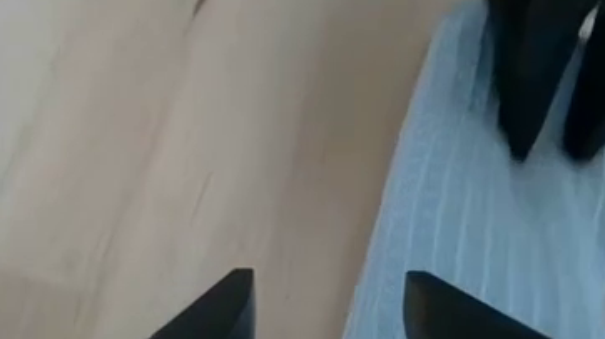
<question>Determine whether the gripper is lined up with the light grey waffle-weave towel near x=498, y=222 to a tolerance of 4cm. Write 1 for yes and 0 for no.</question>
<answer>0</answer>
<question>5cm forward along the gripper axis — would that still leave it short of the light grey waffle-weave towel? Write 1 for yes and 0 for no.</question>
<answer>1</answer>
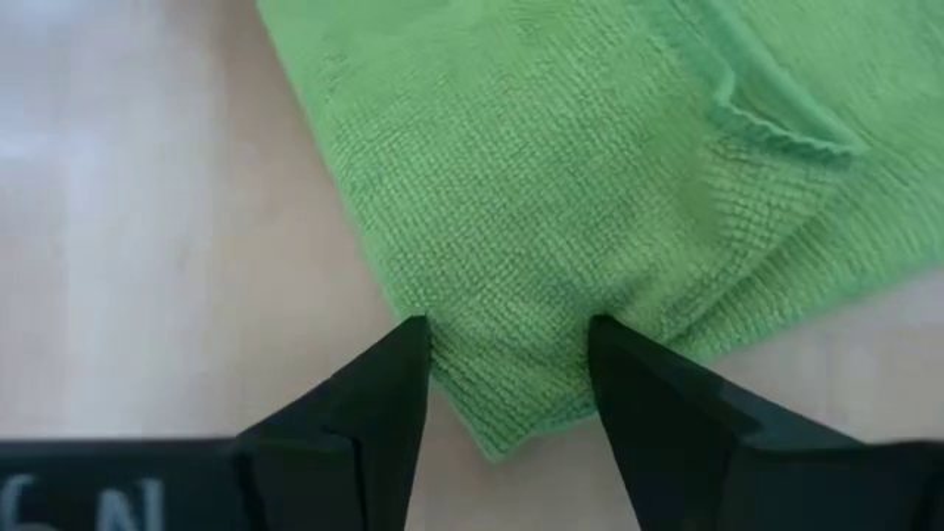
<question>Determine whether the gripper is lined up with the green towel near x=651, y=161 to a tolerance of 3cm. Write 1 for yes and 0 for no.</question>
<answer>0</answer>
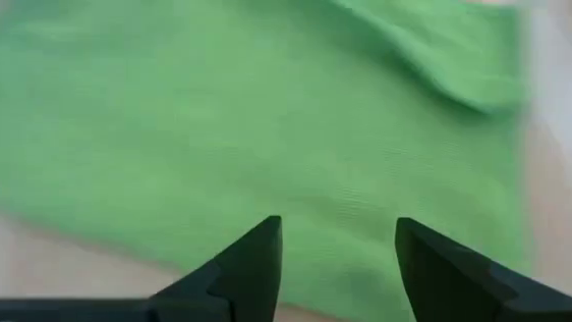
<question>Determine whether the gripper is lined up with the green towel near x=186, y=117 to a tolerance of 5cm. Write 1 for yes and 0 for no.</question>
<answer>0</answer>
